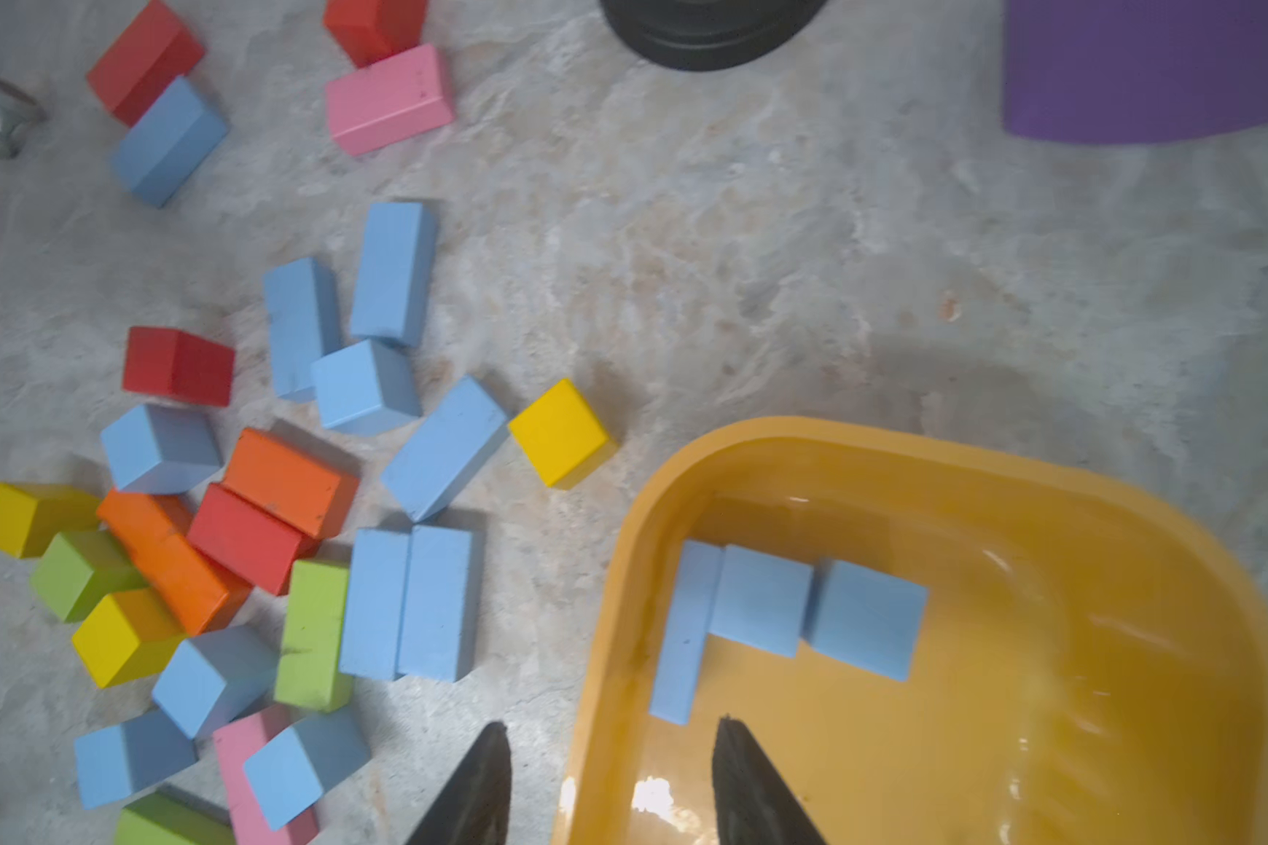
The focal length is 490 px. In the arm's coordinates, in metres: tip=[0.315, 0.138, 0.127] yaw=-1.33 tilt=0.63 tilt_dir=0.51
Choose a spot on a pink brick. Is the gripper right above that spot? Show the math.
Pink brick: at (392, 101)
Going straight down, the gripper lands at: (660, 646)
Gap right in the picture ~ -0.131 m
Gap up in the picture ~ 0.234 m
Picture right, in the arm's axes = (cos(yaw), sin(yaw)) = (cos(-1.33), sin(-1.33)) = (0.238, -0.971)
Picture up, in the arm's axes = (-sin(yaw), cos(yaw)) = (0.971, 0.238)
Move = gap right * picture right + gap up * picture up = -0.131 * (0.238, -0.971) + 0.234 * (0.971, 0.238) = (0.196, 0.183) m
Target = tip + move = (0.315, 0.138) + (0.196, 0.183) = (0.511, 0.321) m
Distance to move = sqrt(0.196**2 + 0.183**2) = 0.268 m
Lined up (within 0.02 m)? 0.268 >= 0.02, so no
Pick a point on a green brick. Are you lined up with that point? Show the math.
Green brick: at (168, 839)
Going straight down, the gripper lands at: (660, 646)
Gap right in the picture ~ -0.237 m
Gap up in the picture ~ -0.098 m
Picture right, in the arm's axes = (cos(yaw), sin(yaw)) = (cos(-1.33), sin(-1.33)) = (0.238, -0.971)
Picture up, in the arm's axes = (-sin(yaw), cos(yaw)) = (0.971, 0.238)
Move = gap right * picture right + gap up * picture up = -0.237 * (0.238, -0.971) + (-0.098) * (0.971, 0.238) = (-0.152, 0.207) m
Target = tip + move = (0.315, 0.138) + (-0.152, 0.207) = (0.163, 0.345) m
Distance to move = sqrt((-0.152)**2 + 0.207**2) = 0.257 m
Lined up (within 0.02 m)? 0.257 >= 0.02, so no
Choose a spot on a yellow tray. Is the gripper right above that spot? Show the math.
Yellow tray: at (1077, 741)
Going straight down, the gripper lands at: (660, 646)
Gap right in the picture ~ 0.136 m
Gap up in the picture ~ -0.025 m
Picture right, in the arm's axes = (cos(yaw), sin(yaw)) = (cos(-1.33), sin(-1.33)) = (0.238, -0.971)
Picture up, in the arm's axes = (-sin(yaw), cos(yaw)) = (0.971, 0.238)
Move = gap right * picture right + gap up * picture up = 0.136 * (0.238, -0.971) + (-0.025) * (0.971, 0.238) = (0.008, -0.138) m
Target = tip + move = (0.315, 0.138) + (0.008, -0.138) = (0.323, 0.000) m
Distance to move = sqrt(0.008**2 + (-0.138)**2) = 0.138 m
Lined up (within 0.02 m)? 0.138 >= 0.02, so no
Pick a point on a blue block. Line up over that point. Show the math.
Blue block: at (178, 132)
Going straight down, the gripper lands at: (660, 646)
Gap right in the picture ~ -0.264 m
Gap up in the picture ~ 0.241 m
Picture right, in the arm's axes = (cos(yaw), sin(yaw)) = (cos(-1.33), sin(-1.33)) = (0.238, -0.971)
Picture up, in the arm's axes = (-sin(yaw), cos(yaw)) = (0.971, 0.238)
Move = gap right * picture right + gap up * picture up = -0.264 * (0.238, -0.971) + 0.241 * (0.971, 0.238) = (0.171, 0.314) m
Target = tip + move = (0.315, 0.138) + (0.171, 0.314) = (0.486, 0.452) m
Distance to move = sqrt(0.171**2 + 0.314**2) = 0.358 m
Lined up already (within 0.02 m)? 0.358 >= 0.02, so no
